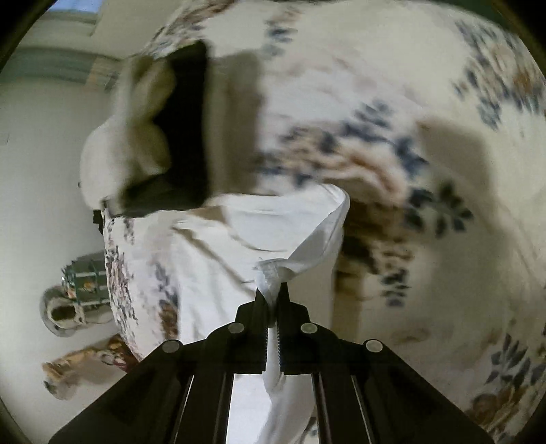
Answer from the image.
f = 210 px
Query: What depth does the camera see the spot at (308,331) at (centimetres)?
Result: 7.6 centimeters
Query: What depth does the camera see the spot at (207,352) at (centimetres)?
Result: 6.2 centimeters
Query: What depth does the camera see the spot at (317,352) at (centimetres)?
Result: 6.7 centimeters
